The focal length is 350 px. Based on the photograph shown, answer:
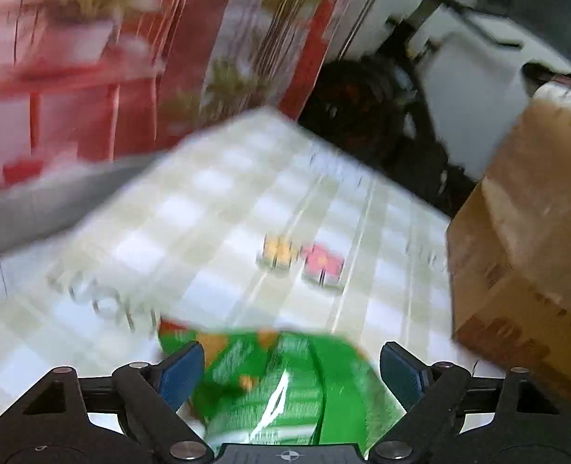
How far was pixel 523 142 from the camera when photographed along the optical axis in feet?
1.004

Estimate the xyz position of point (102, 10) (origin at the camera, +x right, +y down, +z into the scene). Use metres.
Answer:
(-0.346, -0.432, 0.496)

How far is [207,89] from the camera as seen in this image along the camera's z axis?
2.719 ft

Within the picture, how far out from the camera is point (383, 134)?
118.0cm

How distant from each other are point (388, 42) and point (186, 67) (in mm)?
737

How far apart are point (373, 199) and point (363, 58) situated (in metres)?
0.943

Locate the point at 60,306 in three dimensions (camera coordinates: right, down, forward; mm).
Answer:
(-148, 45, 190)

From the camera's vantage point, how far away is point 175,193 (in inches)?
12.29

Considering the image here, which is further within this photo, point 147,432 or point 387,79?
point 387,79

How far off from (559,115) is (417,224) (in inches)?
9.27

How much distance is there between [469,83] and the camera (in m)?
1.158

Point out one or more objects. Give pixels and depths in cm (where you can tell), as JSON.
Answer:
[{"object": "green snack bag", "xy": [288, 389]}, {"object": "checked tablecloth", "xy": [213, 229], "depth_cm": 29.5}]

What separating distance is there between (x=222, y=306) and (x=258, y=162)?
212 mm

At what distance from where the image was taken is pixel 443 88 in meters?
1.245

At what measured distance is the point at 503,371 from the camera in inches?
10.99

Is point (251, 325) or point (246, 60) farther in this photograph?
point (246, 60)

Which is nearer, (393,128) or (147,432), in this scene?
(147,432)

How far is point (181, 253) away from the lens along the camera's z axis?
0.859 ft
